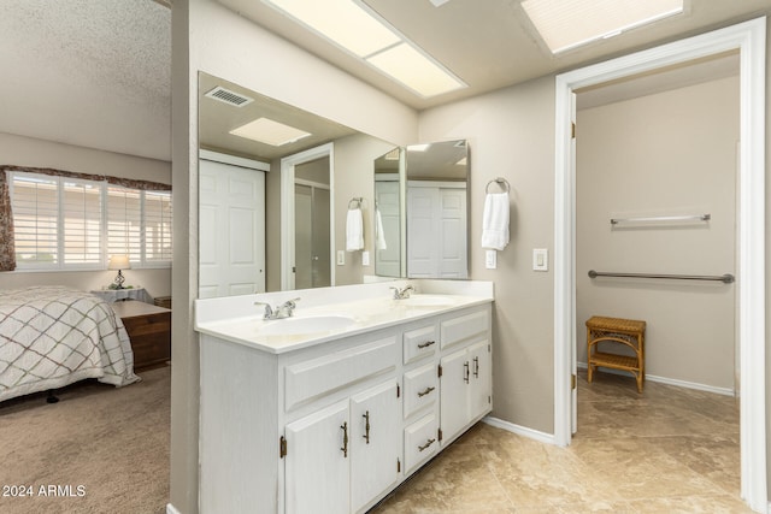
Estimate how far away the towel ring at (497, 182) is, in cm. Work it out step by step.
Edges: (485, 186), (510, 185)
True span ≈ 16.1 cm
Span in the image = √((510 - 485)² + (186 - 185)²) = 25 px
Focal length ≈ 370 px
Distance from the camera = focal length × true span / span in the image = 370 × 16.1 / 25 = 238.3 cm
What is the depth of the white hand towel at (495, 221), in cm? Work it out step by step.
Edges: (497, 192), (494, 249)
True span ≈ 36.0 cm
Span in the image = √((497 - 494)² + (249 - 192)²) = 57 px
Distance from the camera = focal length × true span / span in the image = 370 × 36.0 / 57 = 233.7 cm
